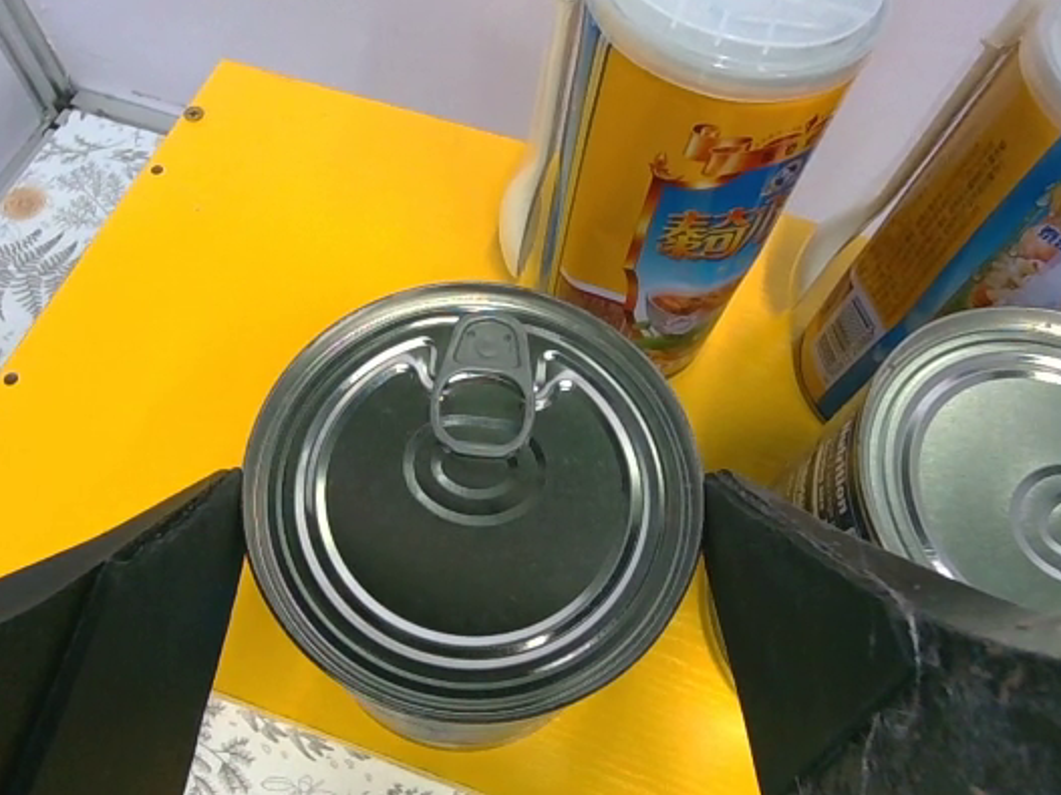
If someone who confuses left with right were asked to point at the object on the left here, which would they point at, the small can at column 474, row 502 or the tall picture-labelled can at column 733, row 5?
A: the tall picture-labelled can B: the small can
A
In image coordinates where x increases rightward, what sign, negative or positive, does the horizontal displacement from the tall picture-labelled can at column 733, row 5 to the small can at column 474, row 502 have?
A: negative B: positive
A
